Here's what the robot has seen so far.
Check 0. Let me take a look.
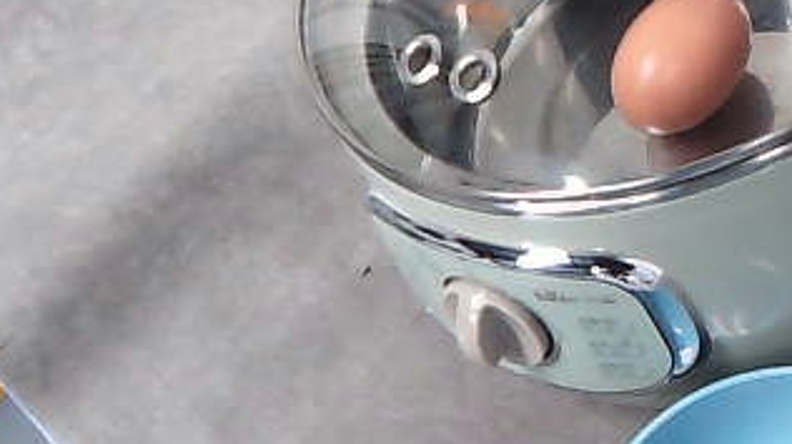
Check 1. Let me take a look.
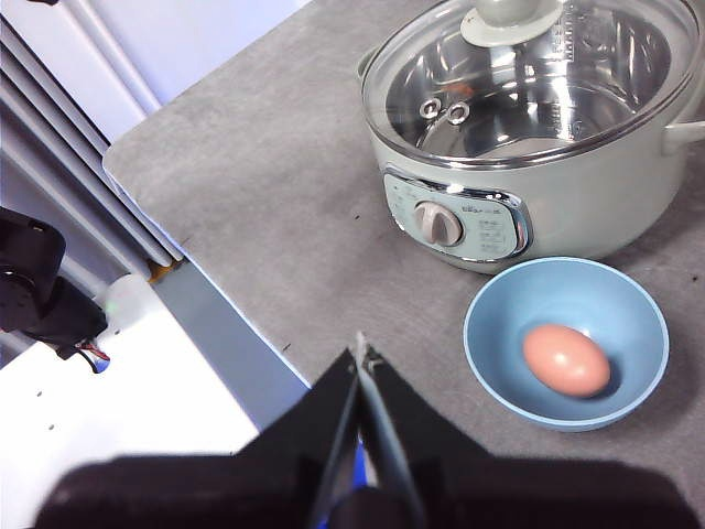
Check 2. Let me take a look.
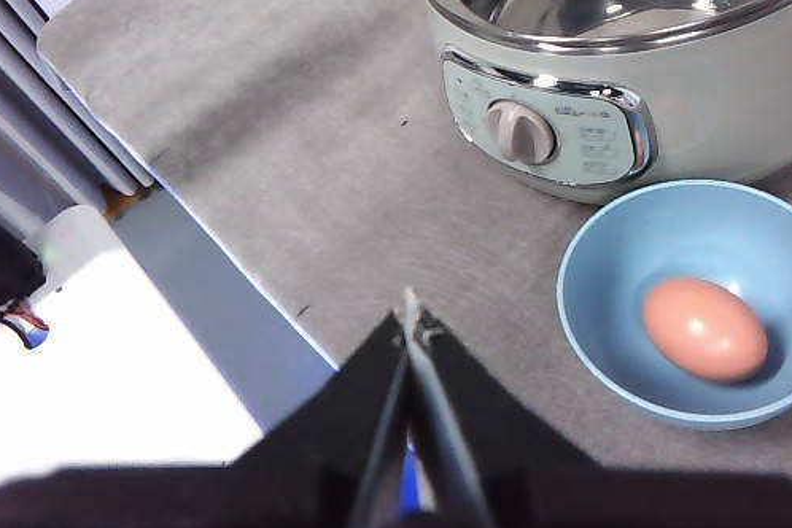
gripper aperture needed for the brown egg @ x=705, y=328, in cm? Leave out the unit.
4.2
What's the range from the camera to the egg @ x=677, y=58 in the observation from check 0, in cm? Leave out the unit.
38.7
